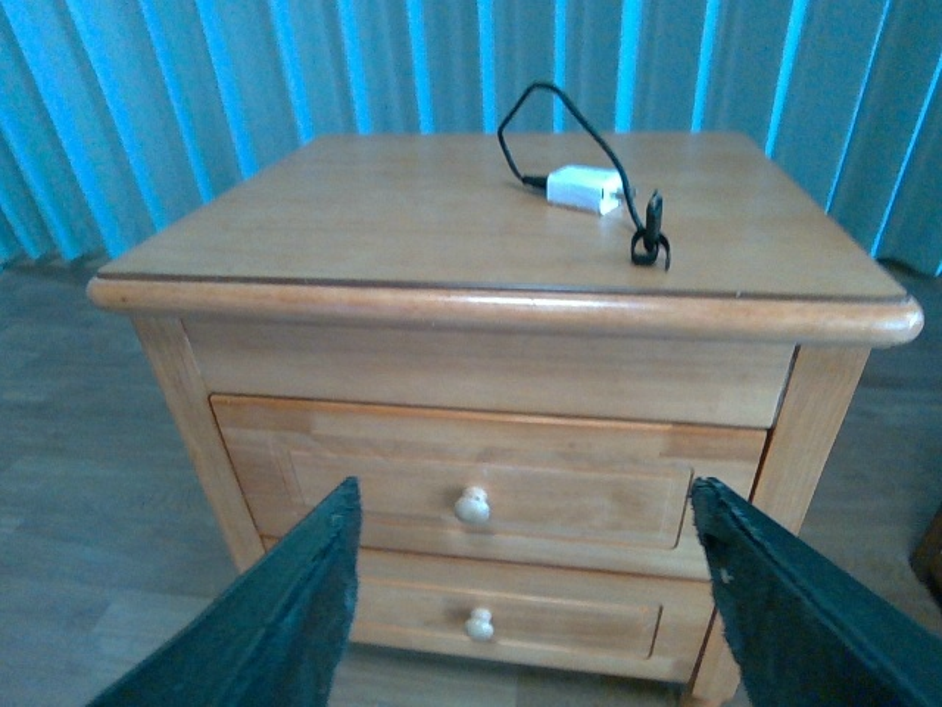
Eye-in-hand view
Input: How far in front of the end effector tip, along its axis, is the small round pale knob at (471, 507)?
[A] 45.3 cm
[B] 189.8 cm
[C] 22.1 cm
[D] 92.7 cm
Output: C
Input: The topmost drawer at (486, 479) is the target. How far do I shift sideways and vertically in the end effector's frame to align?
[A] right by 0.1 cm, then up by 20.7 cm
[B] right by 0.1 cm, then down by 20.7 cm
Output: B
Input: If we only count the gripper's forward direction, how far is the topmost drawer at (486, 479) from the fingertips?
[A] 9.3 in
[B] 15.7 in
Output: A
